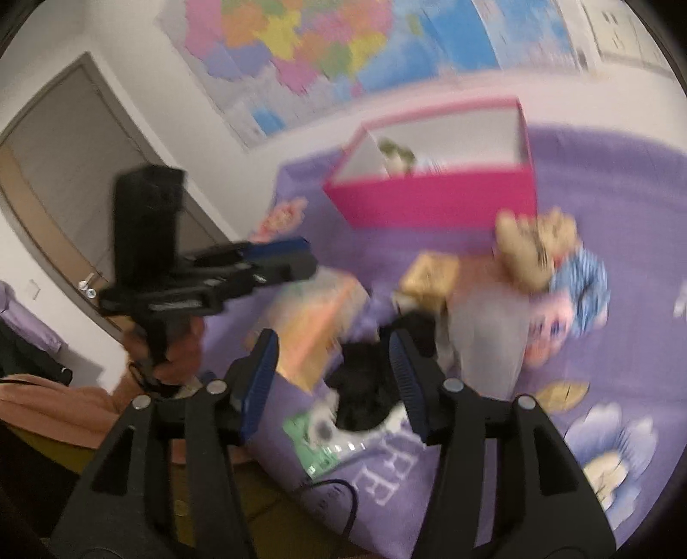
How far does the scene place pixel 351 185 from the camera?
339 mm

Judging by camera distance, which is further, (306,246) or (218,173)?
(218,173)

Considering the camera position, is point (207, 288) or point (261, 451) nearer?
point (207, 288)

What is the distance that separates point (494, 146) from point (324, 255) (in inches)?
13.12

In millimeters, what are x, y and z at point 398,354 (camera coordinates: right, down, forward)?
(27, 35, 104)

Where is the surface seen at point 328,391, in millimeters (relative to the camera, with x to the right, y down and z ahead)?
(-6, 124, 250)

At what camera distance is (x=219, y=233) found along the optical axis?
1.496m

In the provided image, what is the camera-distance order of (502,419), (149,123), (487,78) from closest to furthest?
1. (502,419)
2. (487,78)
3. (149,123)

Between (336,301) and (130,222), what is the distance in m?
0.200

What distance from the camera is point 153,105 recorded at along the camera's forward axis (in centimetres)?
84.5

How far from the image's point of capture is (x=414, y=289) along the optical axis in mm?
247

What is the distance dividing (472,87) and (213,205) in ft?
4.743

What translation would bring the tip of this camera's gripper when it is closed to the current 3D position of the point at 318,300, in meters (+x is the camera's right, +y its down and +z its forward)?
(-0.016, -0.006, 0.141)

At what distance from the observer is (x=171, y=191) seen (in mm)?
178

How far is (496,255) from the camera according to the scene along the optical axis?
10.00 inches

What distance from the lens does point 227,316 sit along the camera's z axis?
17.31 inches

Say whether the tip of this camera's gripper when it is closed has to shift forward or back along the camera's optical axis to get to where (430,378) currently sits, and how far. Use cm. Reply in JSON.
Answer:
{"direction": "back", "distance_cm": 5.0}

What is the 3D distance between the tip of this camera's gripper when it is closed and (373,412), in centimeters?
9.8

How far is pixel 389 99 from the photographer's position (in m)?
0.409

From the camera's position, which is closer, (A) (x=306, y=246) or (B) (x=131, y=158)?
(A) (x=306, y=246)

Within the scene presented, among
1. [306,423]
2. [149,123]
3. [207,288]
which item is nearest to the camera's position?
[207,288]

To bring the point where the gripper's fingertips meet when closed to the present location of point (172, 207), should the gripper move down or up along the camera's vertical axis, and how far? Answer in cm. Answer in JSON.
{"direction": "up", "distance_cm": 8.9}

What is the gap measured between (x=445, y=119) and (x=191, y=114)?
91.2 cm

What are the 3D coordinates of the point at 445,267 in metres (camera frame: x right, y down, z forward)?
(0.114, -0.003, 0.253)

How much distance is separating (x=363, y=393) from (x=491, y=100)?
1.330 feet

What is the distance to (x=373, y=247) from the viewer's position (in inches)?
14.62

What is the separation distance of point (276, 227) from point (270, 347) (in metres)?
0.505
